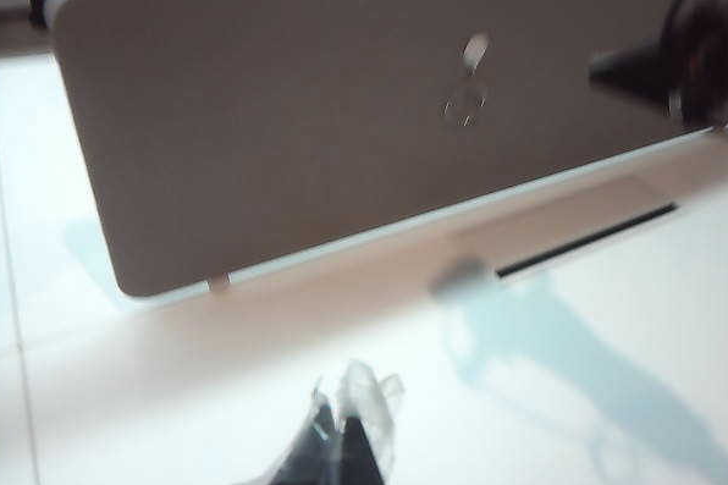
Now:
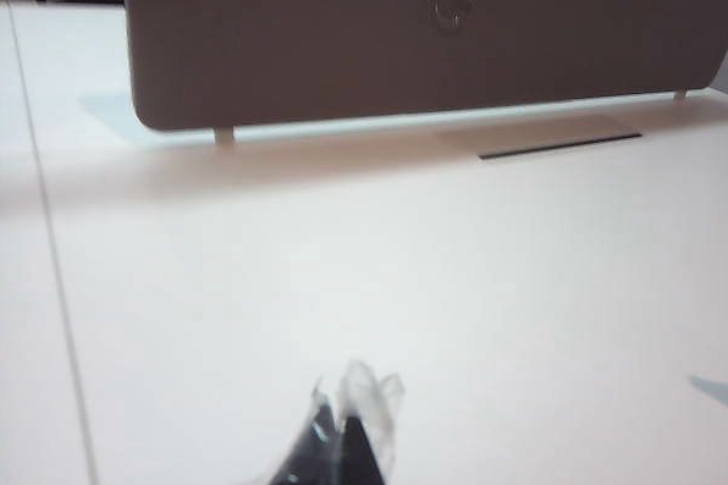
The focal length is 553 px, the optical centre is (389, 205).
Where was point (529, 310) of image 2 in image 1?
out of view
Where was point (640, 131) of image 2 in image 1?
[674, 199]
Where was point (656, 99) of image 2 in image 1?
[694, 138]
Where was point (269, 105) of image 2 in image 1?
[265, 245]
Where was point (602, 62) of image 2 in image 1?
[634, 119]
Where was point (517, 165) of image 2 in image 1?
[539, 280]
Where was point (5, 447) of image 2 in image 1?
out of view
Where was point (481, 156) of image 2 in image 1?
[499, 273]
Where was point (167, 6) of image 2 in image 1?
[141, 188]
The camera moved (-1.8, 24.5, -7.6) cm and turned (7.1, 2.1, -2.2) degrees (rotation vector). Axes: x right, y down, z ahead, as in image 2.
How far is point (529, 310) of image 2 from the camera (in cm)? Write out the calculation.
In image 1: out of view, so can't triangulate
Estimated depth ~ 49.4 cm
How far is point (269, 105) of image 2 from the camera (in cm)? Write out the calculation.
In image 1: (265, 245)
Lens distortion: small
With the camera's turn undone = (265, 245) rotated by (-7.1, -2.1, 2.2) degrees = (238, 310)
Disparity in y = 310 - 105 = 205 px
Pixels from centre = 310 - 205 = 105 px
Depth = (focal length * move down - pixels from centre * move ahead) / disparity = (553 * 24.5 - 105 * (-7.6)) / 205 = (13548.5 - (-798)) / 205 = 14346.5 / 205 = 70.0 cm
